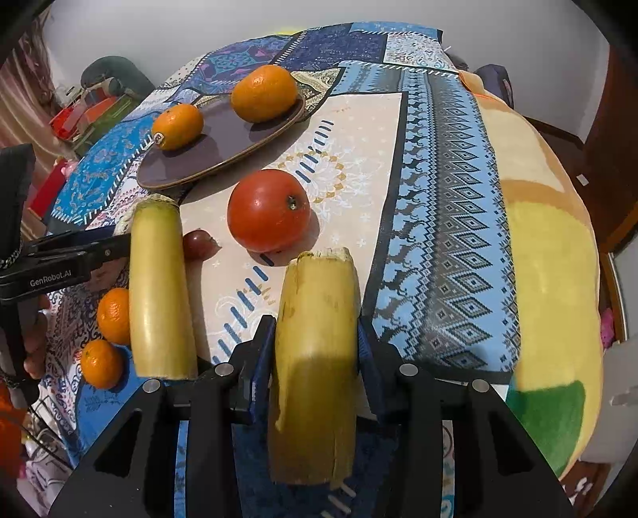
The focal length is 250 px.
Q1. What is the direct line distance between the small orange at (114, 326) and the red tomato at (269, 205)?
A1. About 117 millimetres.

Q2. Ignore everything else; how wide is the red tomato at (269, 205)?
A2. About 46 millimetres.

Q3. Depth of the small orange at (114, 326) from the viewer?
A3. About 108 millimetres.

